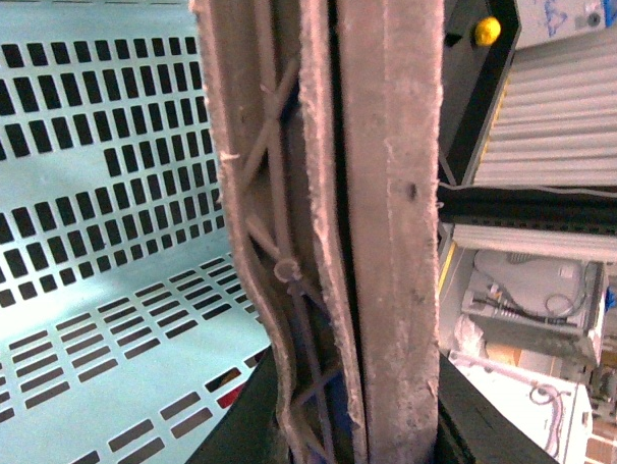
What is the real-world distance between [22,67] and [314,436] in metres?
0.294

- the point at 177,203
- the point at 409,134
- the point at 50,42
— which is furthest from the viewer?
the point at 177,203

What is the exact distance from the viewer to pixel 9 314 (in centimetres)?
28.6

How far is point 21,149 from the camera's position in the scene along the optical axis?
26.7 cm

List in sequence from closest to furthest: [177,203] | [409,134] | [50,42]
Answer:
[409,134] → [50,42] → [177,203]

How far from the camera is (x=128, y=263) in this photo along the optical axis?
0.334 metres

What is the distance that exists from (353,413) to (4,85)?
0.297 m

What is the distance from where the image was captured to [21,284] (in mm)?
287

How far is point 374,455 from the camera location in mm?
70

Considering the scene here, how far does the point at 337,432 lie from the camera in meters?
0.073

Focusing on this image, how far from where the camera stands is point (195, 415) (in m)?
0.241

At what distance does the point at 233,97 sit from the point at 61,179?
271 millimetres

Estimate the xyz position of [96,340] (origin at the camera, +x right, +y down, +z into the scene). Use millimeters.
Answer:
(-155, 79, 293)

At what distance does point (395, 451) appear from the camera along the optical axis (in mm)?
70

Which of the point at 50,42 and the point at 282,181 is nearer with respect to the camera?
the point at 282,181

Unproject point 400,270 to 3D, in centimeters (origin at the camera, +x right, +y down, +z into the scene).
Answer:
(1.6, 0.7, 6.9)

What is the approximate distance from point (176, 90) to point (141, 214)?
103mm

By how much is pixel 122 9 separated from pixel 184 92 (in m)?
0.071

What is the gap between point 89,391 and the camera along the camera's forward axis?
9.95 inches

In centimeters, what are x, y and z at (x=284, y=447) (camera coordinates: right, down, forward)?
(-0.4, 3.4, 6.3)

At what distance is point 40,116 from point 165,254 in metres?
0.138

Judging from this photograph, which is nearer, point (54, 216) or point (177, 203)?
point (54, 216)
